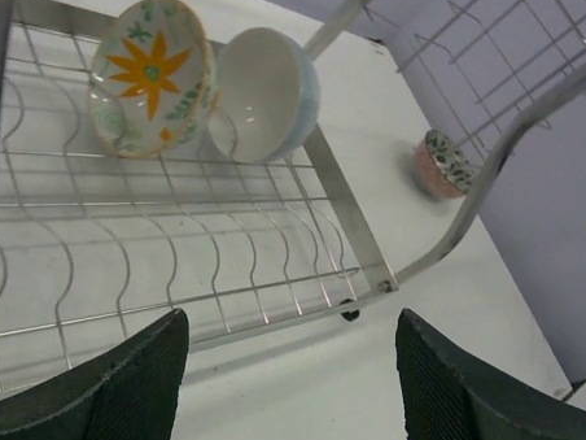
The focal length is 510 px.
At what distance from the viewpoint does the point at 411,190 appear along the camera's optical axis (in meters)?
0.761

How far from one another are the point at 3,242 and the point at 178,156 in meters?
0.187

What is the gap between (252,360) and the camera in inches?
16.71

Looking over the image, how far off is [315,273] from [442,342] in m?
0.424

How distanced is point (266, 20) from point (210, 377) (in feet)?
1.828

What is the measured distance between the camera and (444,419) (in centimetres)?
9.1

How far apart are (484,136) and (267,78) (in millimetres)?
585

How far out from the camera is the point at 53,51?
0.468 meters

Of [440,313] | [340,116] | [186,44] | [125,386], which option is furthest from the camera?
[340,116]

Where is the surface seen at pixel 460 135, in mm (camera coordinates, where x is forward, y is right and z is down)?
(943, 314, -157)

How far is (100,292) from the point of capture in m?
0.374

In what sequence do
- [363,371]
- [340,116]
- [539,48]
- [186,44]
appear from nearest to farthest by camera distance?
[186,44] < [363,371] < [340,116] < [539,48]

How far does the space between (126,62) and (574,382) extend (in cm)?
81.7

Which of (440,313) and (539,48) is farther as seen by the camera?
(539,48)

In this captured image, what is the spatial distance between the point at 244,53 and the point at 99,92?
5.19 inches

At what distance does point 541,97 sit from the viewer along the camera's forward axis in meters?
0.403

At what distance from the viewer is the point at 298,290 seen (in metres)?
0.504

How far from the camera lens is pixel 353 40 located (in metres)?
0.913

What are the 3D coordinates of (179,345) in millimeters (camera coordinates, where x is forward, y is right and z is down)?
(136, -31, 34)

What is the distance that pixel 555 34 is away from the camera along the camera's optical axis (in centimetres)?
83.1

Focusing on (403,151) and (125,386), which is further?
(403,151)

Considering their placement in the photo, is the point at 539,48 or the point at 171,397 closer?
the point at 171,397

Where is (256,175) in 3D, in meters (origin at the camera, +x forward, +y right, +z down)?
(0.554, -0.039, -0.047)
